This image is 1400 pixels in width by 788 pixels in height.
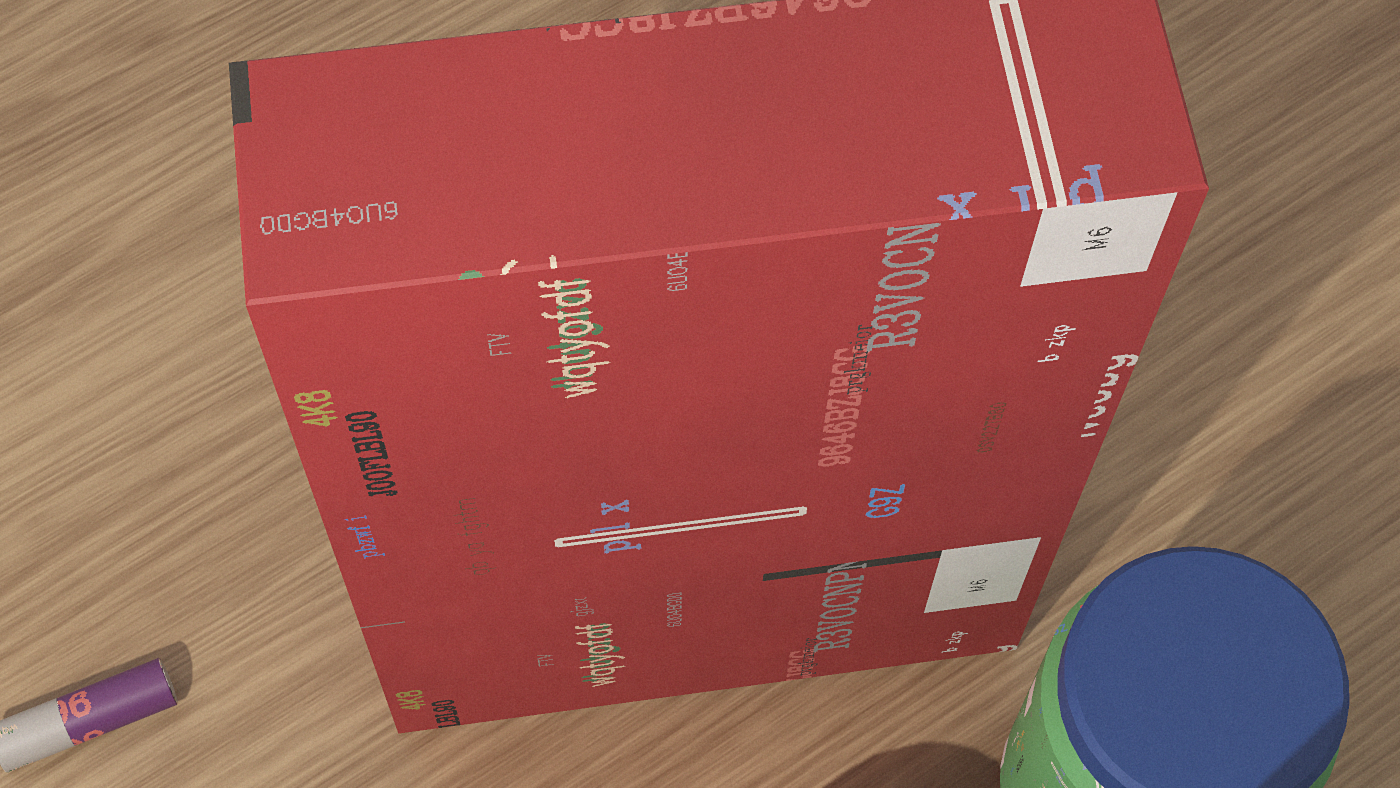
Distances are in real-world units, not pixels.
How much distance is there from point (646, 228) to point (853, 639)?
241 millimetres

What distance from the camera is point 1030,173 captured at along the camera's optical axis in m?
0.431

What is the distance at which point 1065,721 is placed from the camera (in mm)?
562

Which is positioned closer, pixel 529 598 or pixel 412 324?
pixel 412 324

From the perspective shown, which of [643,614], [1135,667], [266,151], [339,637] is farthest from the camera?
[339,637]

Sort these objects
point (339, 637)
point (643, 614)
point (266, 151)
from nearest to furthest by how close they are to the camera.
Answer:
point (266, 151) < point (643, 614) < point (339, 637)

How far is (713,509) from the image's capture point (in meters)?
0.538

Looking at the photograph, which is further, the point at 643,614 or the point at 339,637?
the point at 339,637

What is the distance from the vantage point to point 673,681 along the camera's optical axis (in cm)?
64.9

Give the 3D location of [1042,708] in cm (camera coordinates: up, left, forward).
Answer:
(-7.8, -8.5, 57.4)

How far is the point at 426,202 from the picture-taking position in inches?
16.78

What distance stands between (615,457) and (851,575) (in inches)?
4.35

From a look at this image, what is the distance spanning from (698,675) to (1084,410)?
0.568 feet

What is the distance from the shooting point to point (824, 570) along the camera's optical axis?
0.586 meters

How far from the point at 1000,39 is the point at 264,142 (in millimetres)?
140

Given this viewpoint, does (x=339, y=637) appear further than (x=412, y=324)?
Yes

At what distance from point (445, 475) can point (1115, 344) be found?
0.475 feet

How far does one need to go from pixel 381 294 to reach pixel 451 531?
0.383 ft

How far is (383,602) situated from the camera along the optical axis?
56.1 centimetres

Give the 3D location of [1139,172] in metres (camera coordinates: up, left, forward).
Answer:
(0.041, -0.082, 0.431)

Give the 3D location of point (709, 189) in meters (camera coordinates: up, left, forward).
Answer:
(0.038, -0.002, 0.428)

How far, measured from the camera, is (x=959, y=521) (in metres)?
0.568

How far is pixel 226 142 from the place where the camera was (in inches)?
29.04
